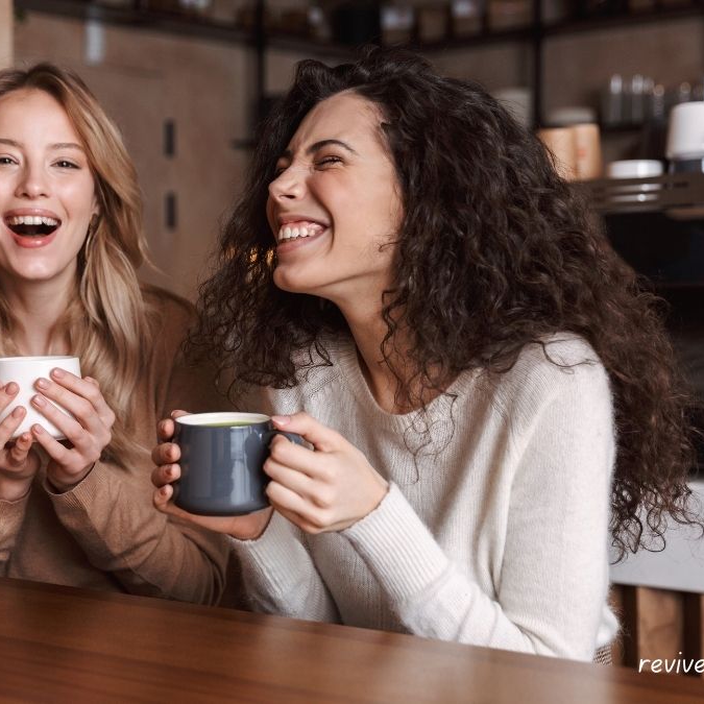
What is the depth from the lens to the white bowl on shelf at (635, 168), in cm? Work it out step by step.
Opposite edges: (606, 170), (664, 167)
True size across the line of sight ≈ 9.1 cm
Size in pixels = √((664 - 606)² + (170 - 167)²) = 58 px
Focal length ≈ 1160 px
Distance = focal length × true size / size in pixels = 1160 × 9.1 / 58 = 182.0 cm
